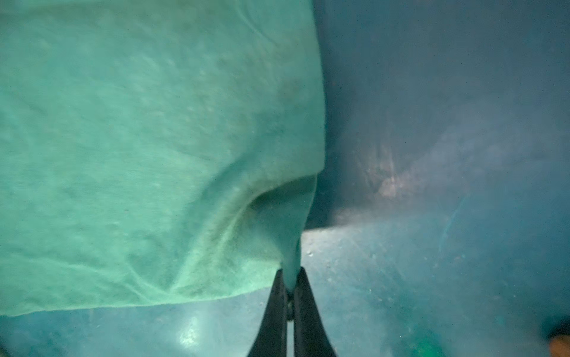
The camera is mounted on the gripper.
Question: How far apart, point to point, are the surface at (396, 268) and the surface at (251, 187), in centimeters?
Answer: 9.2 cm

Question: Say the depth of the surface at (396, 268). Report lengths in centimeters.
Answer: 11.3 cm

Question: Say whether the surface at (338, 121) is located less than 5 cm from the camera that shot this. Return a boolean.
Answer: False

